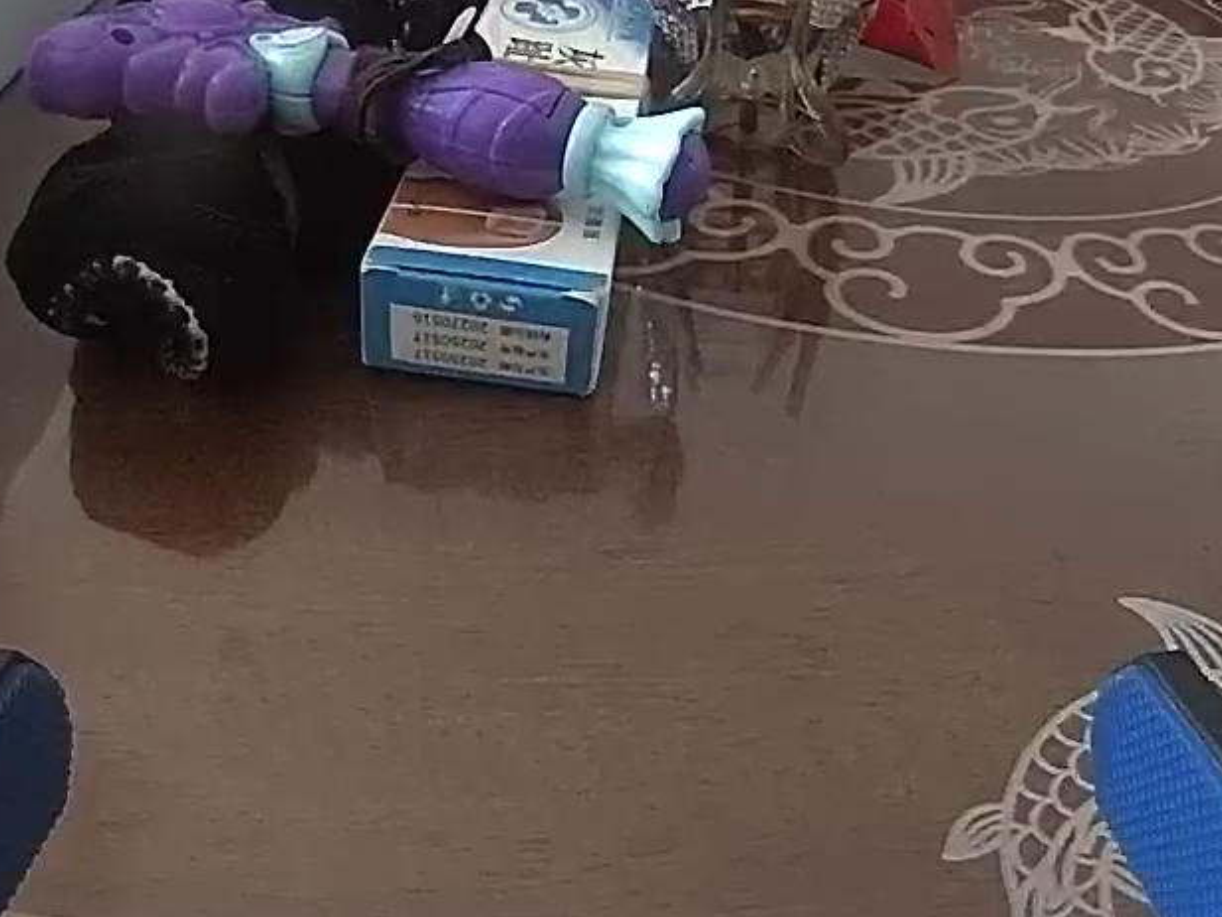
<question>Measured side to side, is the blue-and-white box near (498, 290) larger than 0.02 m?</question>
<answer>yes</answer>
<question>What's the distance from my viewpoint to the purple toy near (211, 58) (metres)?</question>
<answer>0.210 m</answer>
